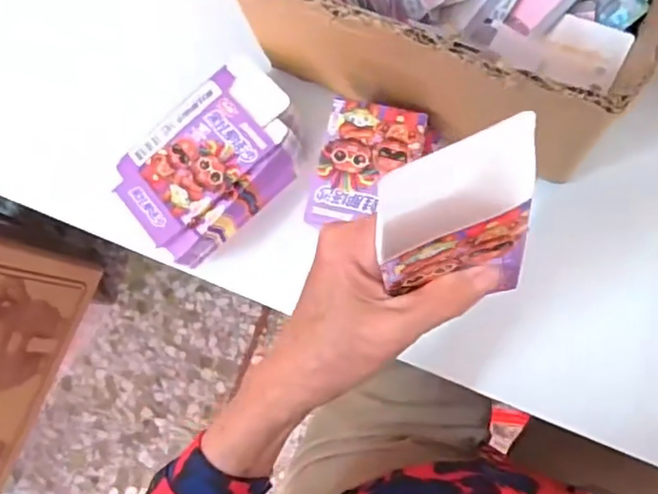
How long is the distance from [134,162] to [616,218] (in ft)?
1.207

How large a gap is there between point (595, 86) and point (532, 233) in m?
0.119

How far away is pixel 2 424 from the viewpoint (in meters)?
0.920

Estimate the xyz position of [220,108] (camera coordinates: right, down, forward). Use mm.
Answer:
(-82, -102, 466)

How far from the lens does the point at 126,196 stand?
465 millimetres

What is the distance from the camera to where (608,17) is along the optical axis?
412 mm

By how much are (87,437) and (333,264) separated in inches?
40.68

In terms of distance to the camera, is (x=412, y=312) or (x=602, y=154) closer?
(x=412, y=312)

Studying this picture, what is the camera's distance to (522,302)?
47.6 centimetres

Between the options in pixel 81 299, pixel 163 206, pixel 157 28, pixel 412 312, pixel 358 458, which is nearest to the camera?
pixel 412 312

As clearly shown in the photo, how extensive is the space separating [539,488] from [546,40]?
0.323 meters

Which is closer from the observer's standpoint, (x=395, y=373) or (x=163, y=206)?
(x=163, y=206)

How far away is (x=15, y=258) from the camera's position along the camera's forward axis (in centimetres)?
82.6

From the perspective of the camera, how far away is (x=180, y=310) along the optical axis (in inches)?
45.94

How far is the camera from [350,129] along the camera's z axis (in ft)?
1.421

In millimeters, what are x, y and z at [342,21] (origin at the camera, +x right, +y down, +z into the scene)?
(7, -128, 361)

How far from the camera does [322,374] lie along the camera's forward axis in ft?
0.950

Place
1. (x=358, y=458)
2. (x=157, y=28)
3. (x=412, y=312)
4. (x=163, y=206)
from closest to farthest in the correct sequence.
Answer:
(x=412, y=312) < (x=163, y=206) < (x=358, y=458) < (x=157, y=28)

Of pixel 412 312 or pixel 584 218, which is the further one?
pixel 584 218

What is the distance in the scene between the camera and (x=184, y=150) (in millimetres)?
464

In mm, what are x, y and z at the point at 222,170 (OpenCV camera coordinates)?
(-78, -55, 452)

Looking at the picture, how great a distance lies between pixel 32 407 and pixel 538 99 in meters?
0.933

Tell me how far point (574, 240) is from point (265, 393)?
0.290 metres
